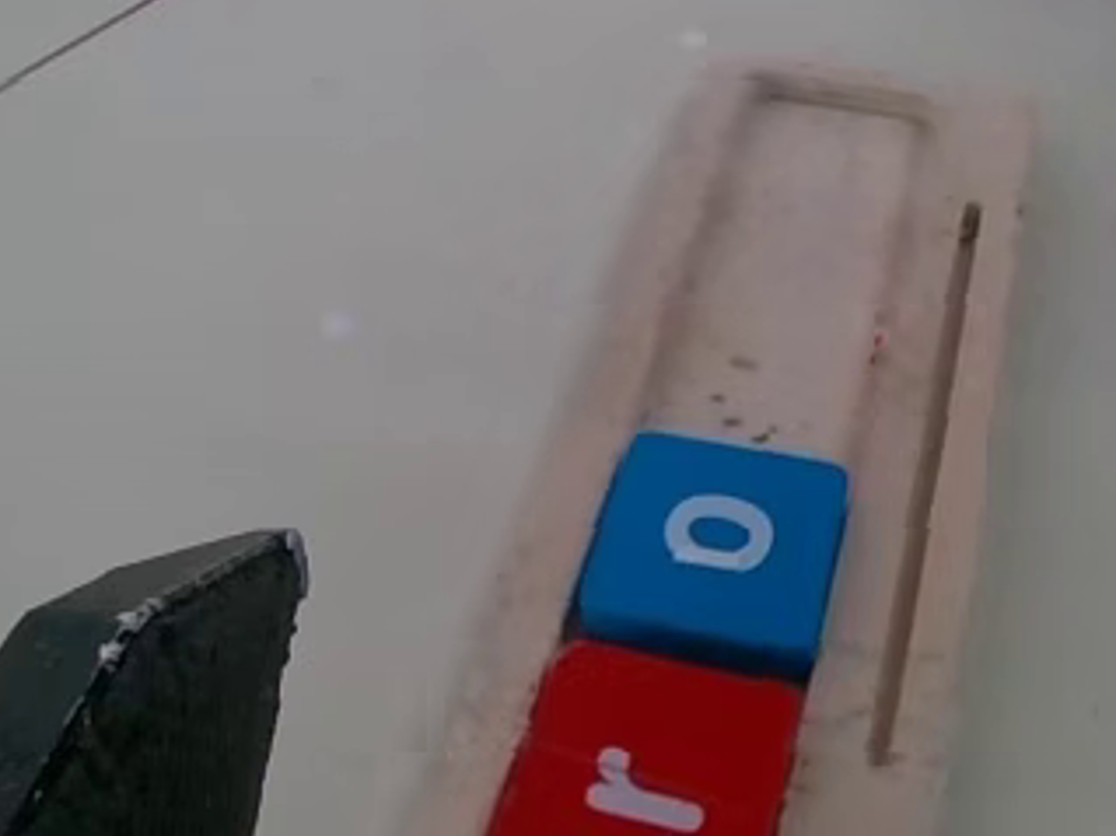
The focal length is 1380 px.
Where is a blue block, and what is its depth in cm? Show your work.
Pixel: (708, 568)
Edges: (600, 529), (834, 576)
Size in the image = √((834 − 600)² + (576 − 529)²) = 239 px
Physical size ≈ 3.0 cm
Depth = focal length × physical size / size in the image = 1380 × 3.0 / 239 = 17.3 cm
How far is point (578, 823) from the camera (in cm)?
15.1
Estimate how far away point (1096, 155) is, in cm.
22.5
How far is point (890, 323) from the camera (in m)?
0.201
